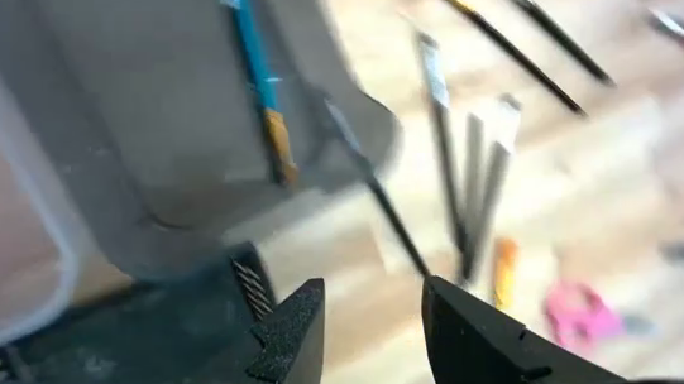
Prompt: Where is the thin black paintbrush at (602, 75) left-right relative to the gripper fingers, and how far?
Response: Approximately 20.5 centimeters right.

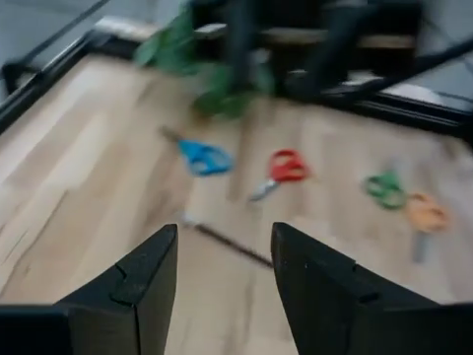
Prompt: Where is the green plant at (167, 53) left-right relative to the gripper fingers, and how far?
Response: Approximately 5.7 centimeters left.

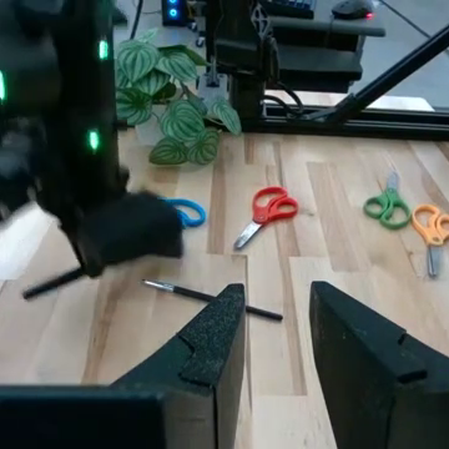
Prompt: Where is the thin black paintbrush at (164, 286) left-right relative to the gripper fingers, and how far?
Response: Approximately 8.4 centimeters left.

